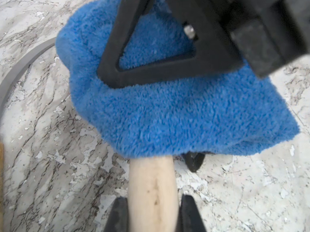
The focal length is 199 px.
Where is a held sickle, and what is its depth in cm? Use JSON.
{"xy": [151, 188], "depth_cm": 8.0}
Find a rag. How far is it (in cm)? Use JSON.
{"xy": [182, 115], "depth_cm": 9.5}
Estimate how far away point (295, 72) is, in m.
0.24
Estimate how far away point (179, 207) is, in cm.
8.8
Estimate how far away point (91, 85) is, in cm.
11.1
